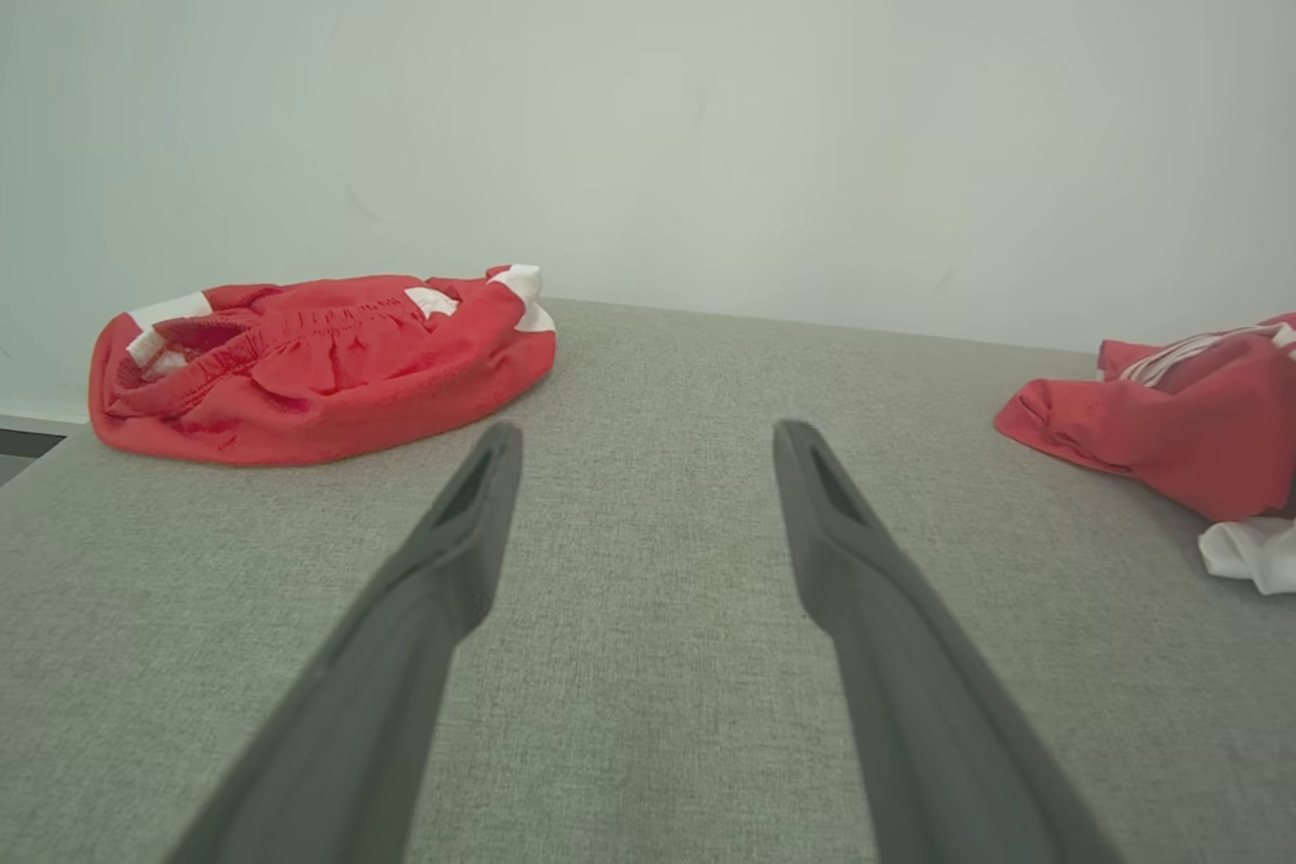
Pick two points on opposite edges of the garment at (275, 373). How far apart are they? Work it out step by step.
True size ~ 24.2 cm
Edge pixels: (90, 387), (554, 354)
Size in pixels = sqrt((554 - 90)**2 + (387 - 354)**2) = 465 px
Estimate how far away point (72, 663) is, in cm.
19.9
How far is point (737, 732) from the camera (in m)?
0.199
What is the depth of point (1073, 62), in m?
0.527
